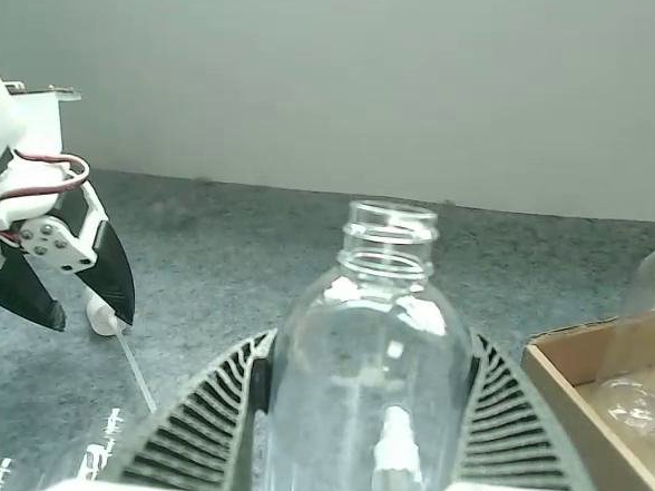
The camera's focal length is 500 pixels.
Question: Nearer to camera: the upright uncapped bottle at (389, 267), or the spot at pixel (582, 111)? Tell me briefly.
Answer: the upright uncapped bottle at (389, 267)

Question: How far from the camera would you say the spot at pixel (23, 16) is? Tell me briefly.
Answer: The depth is 0.487 m.

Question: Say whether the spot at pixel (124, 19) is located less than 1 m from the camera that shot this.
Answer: yes

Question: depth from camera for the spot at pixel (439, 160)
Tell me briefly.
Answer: 0.451 m, roughly.

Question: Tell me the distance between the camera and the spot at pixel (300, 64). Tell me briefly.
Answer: Somewhere near 0.440 m.

